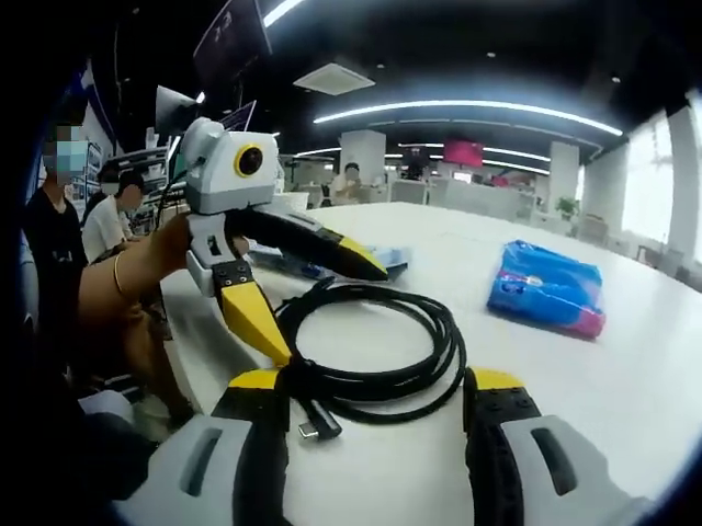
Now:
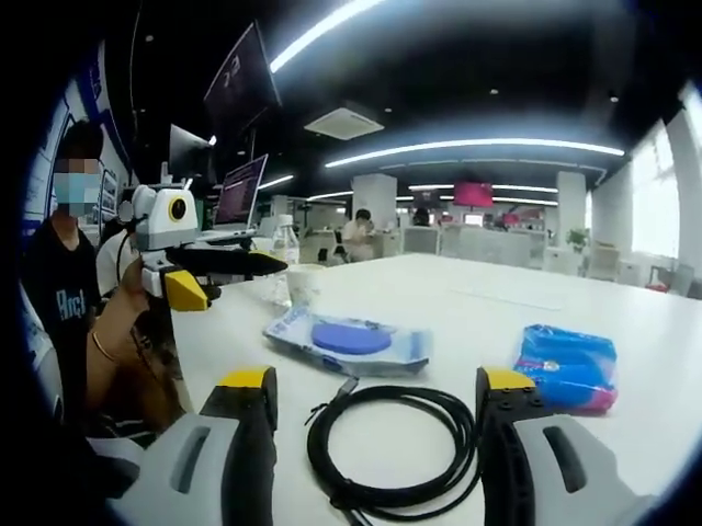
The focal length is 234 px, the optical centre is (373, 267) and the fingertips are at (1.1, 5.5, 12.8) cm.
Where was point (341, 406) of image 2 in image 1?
[315, 302]
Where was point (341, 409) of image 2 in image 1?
[315, 305]
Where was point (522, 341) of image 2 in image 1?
[503, 253]
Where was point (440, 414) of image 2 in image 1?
[418, 315]
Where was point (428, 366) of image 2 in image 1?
[407, 275]
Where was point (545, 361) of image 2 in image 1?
[528, 276]
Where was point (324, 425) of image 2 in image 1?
[294, 319]
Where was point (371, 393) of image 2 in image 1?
[348, 294]
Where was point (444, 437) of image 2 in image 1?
[424, 337]
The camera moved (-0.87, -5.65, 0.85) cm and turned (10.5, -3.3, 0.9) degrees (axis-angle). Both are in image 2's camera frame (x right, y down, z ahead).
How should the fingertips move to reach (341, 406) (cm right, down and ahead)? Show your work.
Match in image 1: (315, 302)
Lens distortion: too large to triangulate
Depth ≈ 17.3 cm
Right of the camera ≈ -2.7 cm
Down from the camera ≈ 11.9 cm
From the fingertips = (right, down, depth) - fingertips = (-2.7, 11.9, 17.3) - (1.1, 5.5, 12.8) = (-3.8, 6.4, 4.5) cm
Between the fingers? no
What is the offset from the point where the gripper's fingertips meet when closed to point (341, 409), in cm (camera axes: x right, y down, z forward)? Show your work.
Match in image 1: (315, 305)
Lens distortion: too large to triangulate
Depth ≈ 17.2 cm
Right of the camera ≈ -2.7 cm
Down from the camera ≈ 12.2 cm
From the fingertips = (right, down, depth) - fingertips = (-2.7, 12.2, 17.2) - (1.1, 5.5, 12.8) = (-3.8, 6.7, 4.4) cm
Between the fingers? no
